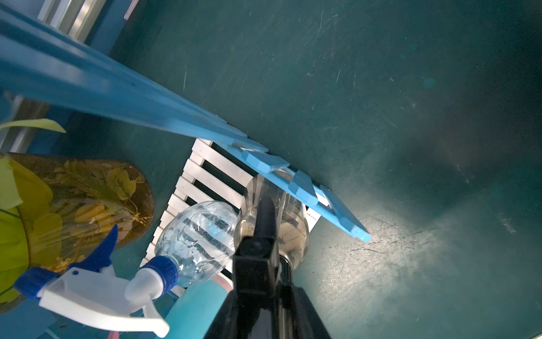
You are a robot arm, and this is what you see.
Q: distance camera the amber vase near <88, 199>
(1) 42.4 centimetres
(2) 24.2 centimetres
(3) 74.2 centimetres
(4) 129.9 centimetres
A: (2)
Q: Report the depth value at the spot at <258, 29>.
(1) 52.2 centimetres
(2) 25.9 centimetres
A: (2)
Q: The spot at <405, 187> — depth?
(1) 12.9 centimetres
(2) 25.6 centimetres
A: (2)
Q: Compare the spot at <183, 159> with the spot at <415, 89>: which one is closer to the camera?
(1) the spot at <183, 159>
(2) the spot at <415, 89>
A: (2)
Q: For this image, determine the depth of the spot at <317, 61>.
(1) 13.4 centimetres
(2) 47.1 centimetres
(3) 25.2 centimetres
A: (3)
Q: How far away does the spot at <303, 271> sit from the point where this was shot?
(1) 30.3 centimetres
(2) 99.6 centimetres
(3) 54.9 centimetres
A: (1)
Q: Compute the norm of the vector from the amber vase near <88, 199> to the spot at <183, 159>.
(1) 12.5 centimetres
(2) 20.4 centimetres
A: (1)
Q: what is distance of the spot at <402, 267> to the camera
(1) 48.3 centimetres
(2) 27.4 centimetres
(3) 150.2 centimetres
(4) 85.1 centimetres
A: (2)
